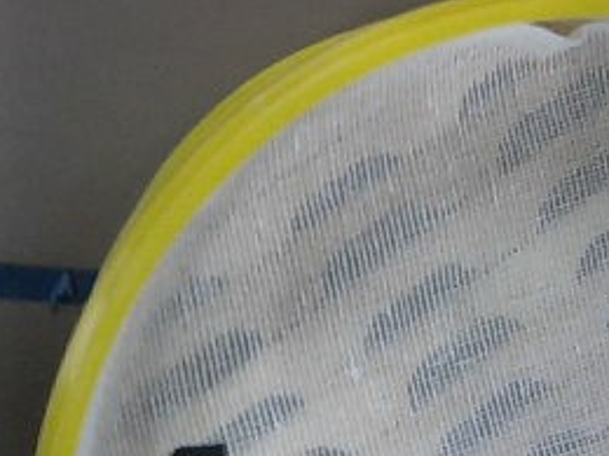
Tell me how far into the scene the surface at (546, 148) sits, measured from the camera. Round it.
29 centimetres, roughly.

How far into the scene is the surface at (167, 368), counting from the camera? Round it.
The camera is 29 centimetres from the surface at (167, 368).

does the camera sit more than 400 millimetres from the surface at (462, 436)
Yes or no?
no

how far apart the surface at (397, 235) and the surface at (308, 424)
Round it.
The distance is about 6 centimetres.

